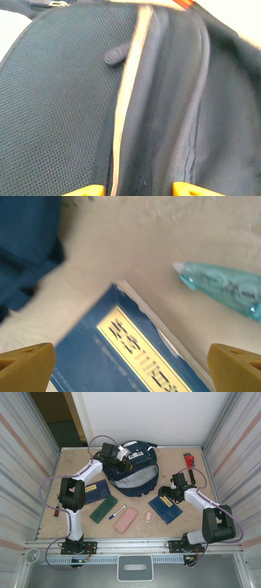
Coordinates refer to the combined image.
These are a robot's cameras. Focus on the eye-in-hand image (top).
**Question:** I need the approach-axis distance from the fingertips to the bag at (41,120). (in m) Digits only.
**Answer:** 0.070

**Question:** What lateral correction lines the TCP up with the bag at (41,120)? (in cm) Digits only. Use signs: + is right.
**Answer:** -6.9

